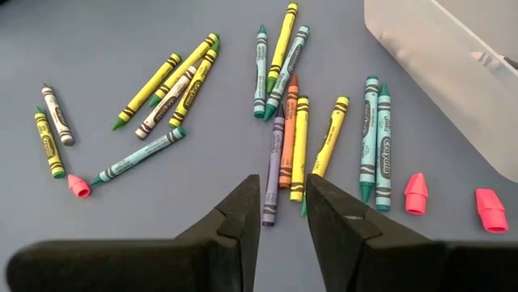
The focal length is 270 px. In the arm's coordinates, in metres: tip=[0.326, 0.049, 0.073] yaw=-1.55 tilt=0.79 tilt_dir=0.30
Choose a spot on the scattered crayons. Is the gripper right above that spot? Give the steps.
Scattered crayons: at (289, 146)
Going straight down, the gripper lands at: (304, 213)
Error right in the picture ≈ -0.008 m
Error up in the picture ≈ 0.047 m
Picture right, in the arm's axes = (cos(yaw), sin(yaw)) = (cos(-1.55), sin(-1.55)) = (0.021, -1.000)
Picture up, in the arm's axes = (-sin(yaw), cos(yaw)) = (1.000, 0.021)
Move = error right × picture right + error up × picture up = -0.008 × (0.021, -1.000) + 0.047 × (1.000, 0.021) = (0.047, 0.009) m
New position = tip + move = (0.326, 0.049) + (0.047, 0.009) = (0.373, 0.058) m
Distance to move = √(0.047² + 0.009²) = 0.048 m
Lined up (within 0.02 m)? 0.048 ≥ 0.02, so no
